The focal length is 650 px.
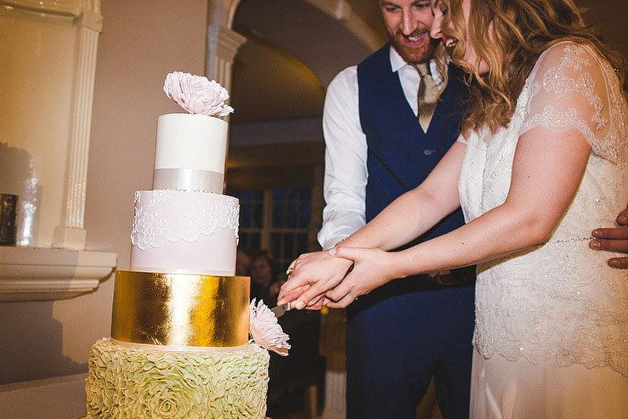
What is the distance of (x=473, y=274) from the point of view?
1.90 m

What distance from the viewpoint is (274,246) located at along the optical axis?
12.9 metres

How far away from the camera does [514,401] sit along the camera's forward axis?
1422mm

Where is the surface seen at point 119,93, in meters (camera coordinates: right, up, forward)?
(-0.63, 0.37, 2.06)

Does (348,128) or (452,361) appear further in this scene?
(348,128)

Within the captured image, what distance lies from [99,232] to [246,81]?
7408 millimetres

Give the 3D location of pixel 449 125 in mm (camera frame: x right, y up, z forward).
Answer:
(427, 264, 2034)

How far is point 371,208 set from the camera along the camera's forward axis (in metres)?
2.17

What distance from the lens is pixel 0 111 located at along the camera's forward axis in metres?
1.77

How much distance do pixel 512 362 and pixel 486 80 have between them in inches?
27.4

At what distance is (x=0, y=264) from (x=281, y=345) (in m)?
0.84

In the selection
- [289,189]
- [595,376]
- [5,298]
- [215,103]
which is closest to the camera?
[215,103]

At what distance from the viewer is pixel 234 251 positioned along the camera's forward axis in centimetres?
114

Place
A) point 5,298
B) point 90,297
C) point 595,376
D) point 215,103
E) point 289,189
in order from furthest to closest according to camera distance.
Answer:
point 289,189 > point 90,297 > point 5,298 > point 595,376 > point 215,103

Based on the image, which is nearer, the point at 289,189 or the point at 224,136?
the point at 224,136

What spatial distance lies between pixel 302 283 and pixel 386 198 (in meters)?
0.78

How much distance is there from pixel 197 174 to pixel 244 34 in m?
6.06

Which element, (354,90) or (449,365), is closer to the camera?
(449,365)

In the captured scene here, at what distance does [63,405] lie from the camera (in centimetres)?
156

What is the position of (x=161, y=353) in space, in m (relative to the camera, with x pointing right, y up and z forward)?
(-0.23, -0.21, 0.95)

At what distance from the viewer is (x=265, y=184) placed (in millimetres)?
12200

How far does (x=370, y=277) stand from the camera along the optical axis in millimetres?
1428

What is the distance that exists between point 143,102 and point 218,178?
1126 millimetres
